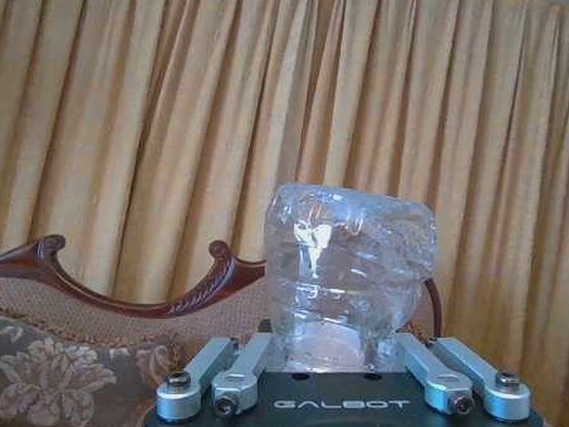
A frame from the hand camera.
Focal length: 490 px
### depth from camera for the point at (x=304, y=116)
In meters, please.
~2.284 meters

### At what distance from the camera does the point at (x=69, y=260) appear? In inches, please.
~85.7 inches

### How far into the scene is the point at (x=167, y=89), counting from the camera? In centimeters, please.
~223.3 centimeters

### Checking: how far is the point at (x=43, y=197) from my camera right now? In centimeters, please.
~220.5 centimeters

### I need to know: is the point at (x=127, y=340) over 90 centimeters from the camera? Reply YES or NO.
YES

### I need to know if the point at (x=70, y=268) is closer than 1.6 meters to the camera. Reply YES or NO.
NO

